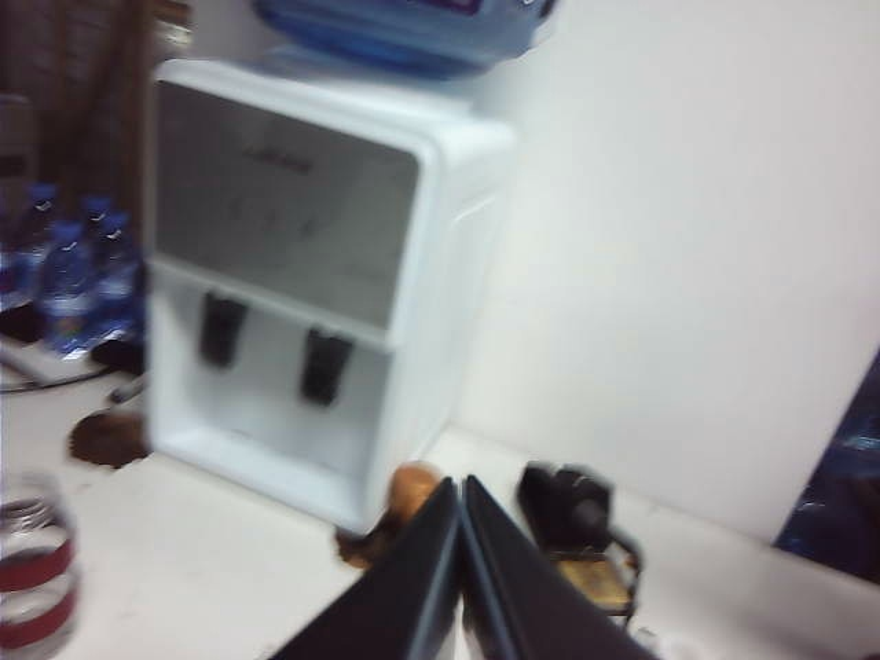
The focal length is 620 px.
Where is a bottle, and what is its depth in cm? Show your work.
Pixel: (65, 292)
Edge pixels: (66, 222), (66, 354)
Size in the image = 354 - 222 = 132 px
Actual size ≈ 16.3 cm
Depth = focal length × actual size / size in the image = 620 × 16.3 / 132 = 76.6 cm
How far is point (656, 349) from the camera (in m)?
0.70
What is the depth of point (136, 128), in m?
2.22
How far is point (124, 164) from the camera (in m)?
2.27
